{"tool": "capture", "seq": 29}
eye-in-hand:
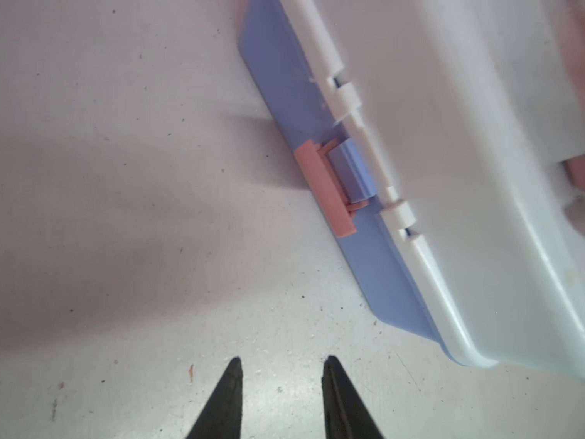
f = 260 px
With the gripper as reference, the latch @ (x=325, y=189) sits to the right.
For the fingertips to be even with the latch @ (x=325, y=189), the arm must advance 0.062 m.
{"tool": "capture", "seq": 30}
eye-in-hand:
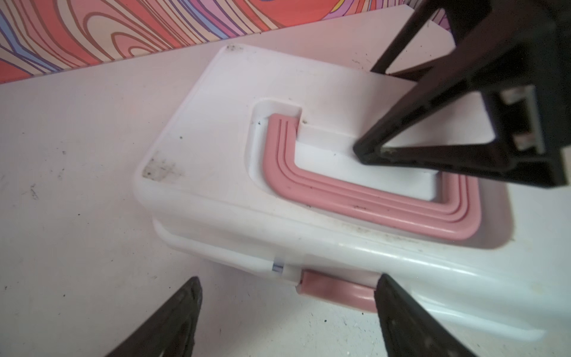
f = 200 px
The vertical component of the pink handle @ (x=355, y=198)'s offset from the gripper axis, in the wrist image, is 0.029 m up.
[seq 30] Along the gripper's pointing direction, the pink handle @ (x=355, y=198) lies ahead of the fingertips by 0.028 m.
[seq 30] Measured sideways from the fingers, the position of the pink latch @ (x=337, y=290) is 0.030 m to the right.
